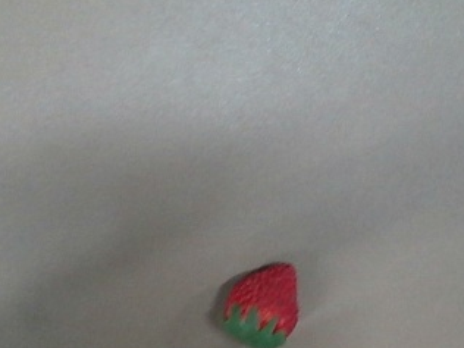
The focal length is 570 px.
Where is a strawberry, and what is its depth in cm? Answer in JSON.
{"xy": [260, 310], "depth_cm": 23.6}
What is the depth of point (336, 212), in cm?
25.4
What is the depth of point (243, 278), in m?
0.249
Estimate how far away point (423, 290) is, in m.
0.266
